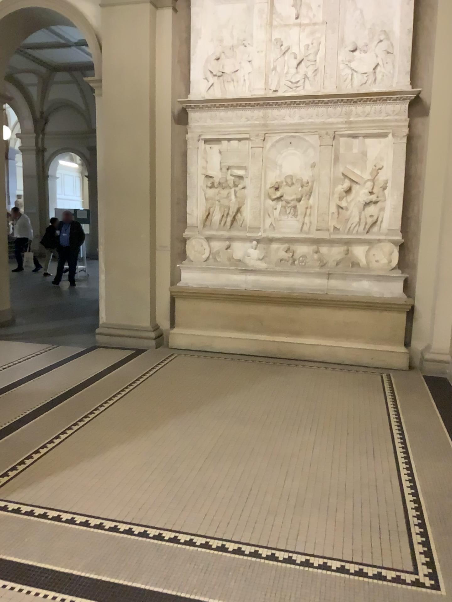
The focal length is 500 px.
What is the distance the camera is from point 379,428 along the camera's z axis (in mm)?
3820

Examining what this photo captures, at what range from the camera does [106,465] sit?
3143 mm

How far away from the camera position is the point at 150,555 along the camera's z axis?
7.65ft

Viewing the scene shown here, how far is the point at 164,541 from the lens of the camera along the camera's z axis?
244 cm

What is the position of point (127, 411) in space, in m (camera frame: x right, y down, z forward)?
(-0.80, 0.90, 4.01)

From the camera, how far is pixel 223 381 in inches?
191

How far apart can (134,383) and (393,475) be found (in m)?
2.46

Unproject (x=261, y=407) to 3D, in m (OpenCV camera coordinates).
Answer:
(0.29, 0.90, 4.22)

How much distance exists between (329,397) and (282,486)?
1.62 m

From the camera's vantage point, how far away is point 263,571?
2250 millimetres

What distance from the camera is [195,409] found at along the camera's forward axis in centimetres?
413

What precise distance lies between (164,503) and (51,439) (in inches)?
44.7

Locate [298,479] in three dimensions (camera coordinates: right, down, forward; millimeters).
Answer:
(434, 1090, 3039)

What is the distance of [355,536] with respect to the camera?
2502mm

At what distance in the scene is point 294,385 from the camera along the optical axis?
4762 mm

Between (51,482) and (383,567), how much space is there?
1851mm

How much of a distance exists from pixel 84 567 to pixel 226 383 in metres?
2.64
